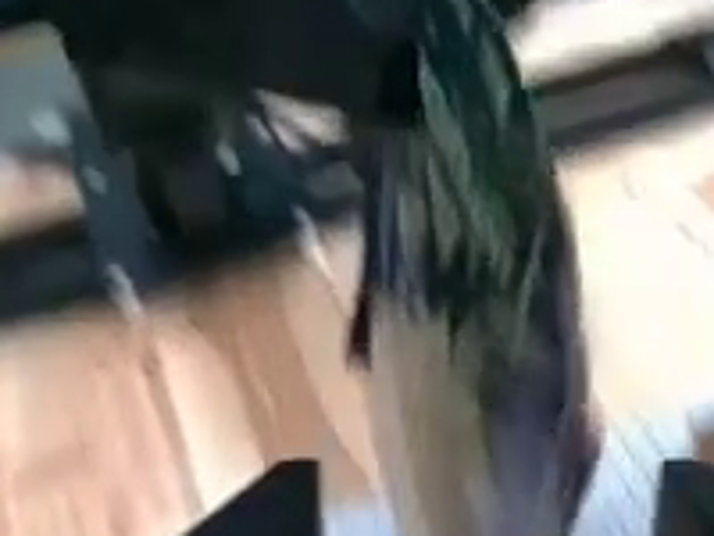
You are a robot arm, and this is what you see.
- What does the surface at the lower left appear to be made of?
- It appears to be wood.
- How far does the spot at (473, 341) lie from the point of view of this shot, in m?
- about 0.106 m
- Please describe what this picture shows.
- The picture is a heavily blurred close view of a long, shiny-looking object in dark green, beige and purplish tones, with dark shapes behind it, a light brown wood-like surface, and black gripper tips at the bottom edge.
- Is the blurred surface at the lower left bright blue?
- No, the surface at the lower left is a light brown colour.
